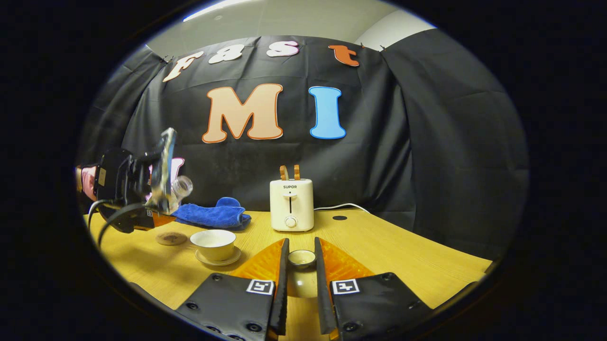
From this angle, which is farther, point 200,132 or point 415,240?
point 200,132

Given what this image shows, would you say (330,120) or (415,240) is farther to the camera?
(330,120)

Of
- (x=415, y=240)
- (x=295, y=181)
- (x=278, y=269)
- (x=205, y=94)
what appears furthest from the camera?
(x=205, y=94)

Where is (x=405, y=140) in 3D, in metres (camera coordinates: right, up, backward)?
(0.498, 0.184, -0.608)

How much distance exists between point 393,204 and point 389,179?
148mm

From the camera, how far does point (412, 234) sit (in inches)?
11.50

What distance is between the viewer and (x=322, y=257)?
102 mm

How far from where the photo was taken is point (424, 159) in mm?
519

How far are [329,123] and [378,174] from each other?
35.0 centimetres

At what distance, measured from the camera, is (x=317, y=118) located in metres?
0.651

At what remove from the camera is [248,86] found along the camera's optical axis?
601mm

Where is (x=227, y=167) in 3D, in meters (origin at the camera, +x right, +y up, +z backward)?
(-0.345, 0.031, -0.626)

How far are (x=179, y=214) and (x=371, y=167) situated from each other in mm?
816

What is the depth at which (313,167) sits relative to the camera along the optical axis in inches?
26.04

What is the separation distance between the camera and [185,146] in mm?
579

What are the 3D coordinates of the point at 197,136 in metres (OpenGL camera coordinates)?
(-0.515, 0.209, -0.586)

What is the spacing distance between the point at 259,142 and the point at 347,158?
397 millimetres

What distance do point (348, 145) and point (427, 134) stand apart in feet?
1.273

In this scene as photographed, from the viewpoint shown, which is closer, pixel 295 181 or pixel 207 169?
pixel 295 181

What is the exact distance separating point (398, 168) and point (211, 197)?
0.899 meters

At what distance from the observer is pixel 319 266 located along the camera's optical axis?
3.47 inches

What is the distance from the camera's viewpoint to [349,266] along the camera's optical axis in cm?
8.4

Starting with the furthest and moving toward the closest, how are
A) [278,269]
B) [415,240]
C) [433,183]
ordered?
1. [433,183]
2. [415,240]
3. [278,269]
